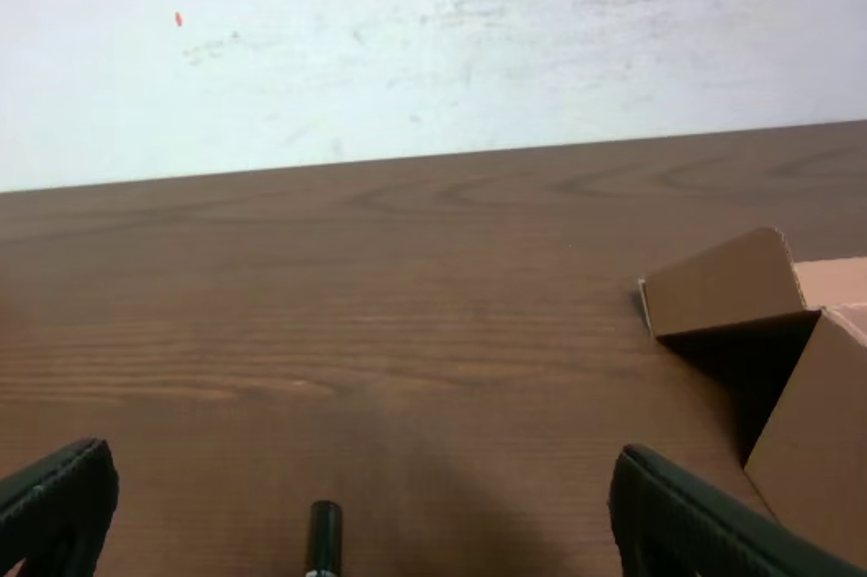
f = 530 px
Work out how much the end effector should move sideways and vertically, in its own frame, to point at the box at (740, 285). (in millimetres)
176 mm to the right, then 35 mm down
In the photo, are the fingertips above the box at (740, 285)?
no
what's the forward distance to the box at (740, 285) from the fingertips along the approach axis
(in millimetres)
147 mm
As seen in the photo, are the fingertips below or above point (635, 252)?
below
